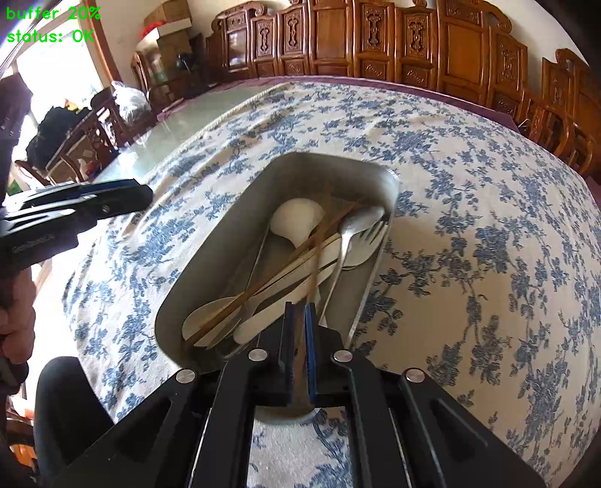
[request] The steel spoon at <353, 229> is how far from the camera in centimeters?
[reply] 18.9 cm.
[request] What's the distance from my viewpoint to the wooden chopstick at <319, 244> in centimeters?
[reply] The wooden chopstick at <319, 244> sits about 19.2 cm away.
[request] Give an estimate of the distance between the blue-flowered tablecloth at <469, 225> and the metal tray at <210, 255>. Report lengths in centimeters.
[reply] approx 25.8 cm
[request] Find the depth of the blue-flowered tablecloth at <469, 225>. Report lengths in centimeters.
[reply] About 20.1 cm.
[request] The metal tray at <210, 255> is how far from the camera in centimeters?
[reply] Estimated at 17.2 cm.
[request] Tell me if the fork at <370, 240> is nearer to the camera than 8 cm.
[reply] No.
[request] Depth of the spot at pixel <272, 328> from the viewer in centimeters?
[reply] About 9.8 cm.
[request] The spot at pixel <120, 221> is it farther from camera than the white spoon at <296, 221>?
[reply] Yes.
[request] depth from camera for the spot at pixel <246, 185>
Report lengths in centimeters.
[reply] About 28.6 cm from the camera.
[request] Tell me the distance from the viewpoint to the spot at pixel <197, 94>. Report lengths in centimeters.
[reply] The spot at pixel <197, 94> sits about 124.3 cm away.
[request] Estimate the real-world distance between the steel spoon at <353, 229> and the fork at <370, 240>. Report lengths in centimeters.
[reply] Best guess: 1.7 cm.
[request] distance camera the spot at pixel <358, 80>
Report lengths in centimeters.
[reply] I'd estimate 87.4 cm.
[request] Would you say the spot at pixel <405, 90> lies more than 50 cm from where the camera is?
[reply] Yes.
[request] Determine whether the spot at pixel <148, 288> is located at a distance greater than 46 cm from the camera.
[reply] No.
